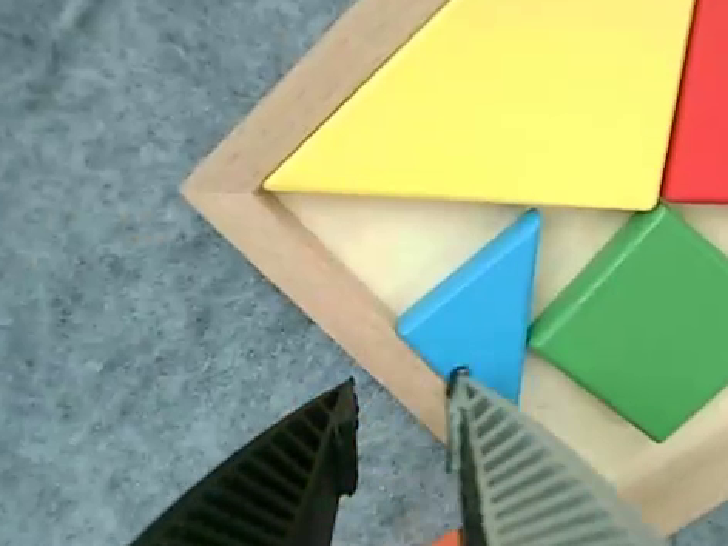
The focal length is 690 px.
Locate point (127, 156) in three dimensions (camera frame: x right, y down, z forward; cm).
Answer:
(-4.4, -2.2, 13.3)

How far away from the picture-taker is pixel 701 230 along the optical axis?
12.7 centimetres

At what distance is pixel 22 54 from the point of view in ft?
0.421

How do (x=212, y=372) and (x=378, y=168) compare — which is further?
(x=212, y=372)

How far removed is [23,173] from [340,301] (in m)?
0.064

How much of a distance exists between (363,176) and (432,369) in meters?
0.041

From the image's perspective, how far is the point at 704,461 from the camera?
0.458 feet

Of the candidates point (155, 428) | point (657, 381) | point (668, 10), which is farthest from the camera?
point (155, 428)

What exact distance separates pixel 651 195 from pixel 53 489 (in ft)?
0.470

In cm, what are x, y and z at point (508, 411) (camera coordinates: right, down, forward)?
(2.4, 2.3, 11.2)

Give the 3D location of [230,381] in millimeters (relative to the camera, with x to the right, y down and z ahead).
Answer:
(-28, 23, 149)

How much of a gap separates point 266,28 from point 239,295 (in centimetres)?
5.1

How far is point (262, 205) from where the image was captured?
126mm

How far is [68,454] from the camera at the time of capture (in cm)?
15.9

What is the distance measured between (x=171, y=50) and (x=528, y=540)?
0.325ft

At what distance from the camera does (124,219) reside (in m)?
0.137

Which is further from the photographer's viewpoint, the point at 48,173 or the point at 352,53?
the point at 48,173

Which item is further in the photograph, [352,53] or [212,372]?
[212,372]

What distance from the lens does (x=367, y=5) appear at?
0.113 meters

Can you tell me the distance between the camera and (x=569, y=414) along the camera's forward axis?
0.472ft

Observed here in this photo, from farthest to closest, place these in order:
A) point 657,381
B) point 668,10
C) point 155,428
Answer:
point 155,428
point 657,381
point 668,10

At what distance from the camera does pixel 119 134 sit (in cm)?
13.2

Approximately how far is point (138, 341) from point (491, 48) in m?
0.091
